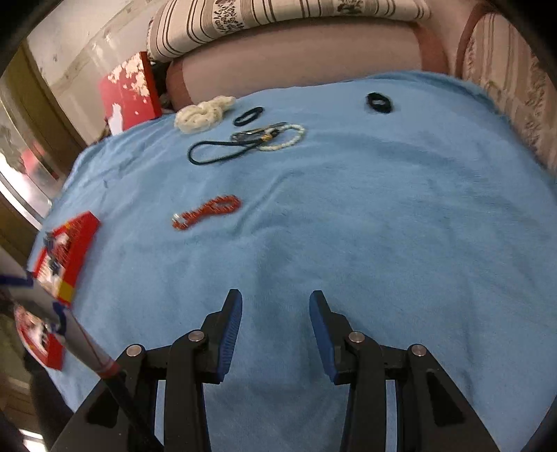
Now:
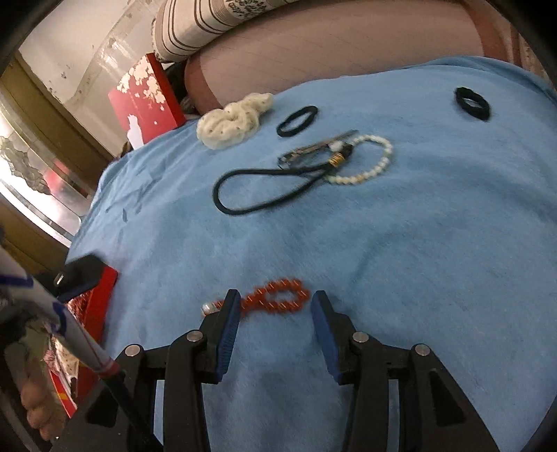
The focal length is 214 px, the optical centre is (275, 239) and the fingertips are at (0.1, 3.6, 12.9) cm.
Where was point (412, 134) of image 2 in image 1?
[322, 123]
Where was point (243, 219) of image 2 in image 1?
[205, 168]
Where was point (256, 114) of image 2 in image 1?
[221, 111]
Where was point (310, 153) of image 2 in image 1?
[251, 134]
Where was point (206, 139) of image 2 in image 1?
[182, 126]
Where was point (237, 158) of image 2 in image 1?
[204, 138]
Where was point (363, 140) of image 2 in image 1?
[288, 128]
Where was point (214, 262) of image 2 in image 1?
[181, 199]
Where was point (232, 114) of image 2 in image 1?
[203, 110]
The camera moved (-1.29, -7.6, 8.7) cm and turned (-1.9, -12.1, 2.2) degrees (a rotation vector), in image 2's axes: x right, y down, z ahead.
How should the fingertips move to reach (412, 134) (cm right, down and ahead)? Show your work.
Same point in image 1: (322, 123)
Lens distortion: too large to triangulate
Depth by eye ≈ 14.6 cm
Right of the camera ≈ 12.3 cm
Down from the camera ≈ -9.4 cm
Offset = (right, down, depth) − fingertips = (12.3, -9.4, 14.6) − (0.1, 3.6, 12.9) = (12.2, -13.0, 1.7) cm
Between the fingers? no
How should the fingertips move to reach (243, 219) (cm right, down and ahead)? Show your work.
Same point in image 1: (205, 168)
Lens distortion: too large to triangulate
Depth by eye ≈ 17.7 cm
Right of the camera = (x − centre x) × depth ÷ focal length = (243 − 275) × 17.7 ÷ 214 = -2.6 cm
Down from the camera = (y − centre y) × depth ÷ focal length = (219 − 239) × 17.7 ÷ 214 = -1.7 cm
Offset = (right, down, depth) − fingertips = (-2.6, -1.7, 17.7) − (0.1, 3.6, 12.9) = (-2.7, -5.3, 4.8) cm
Between the fingers? no
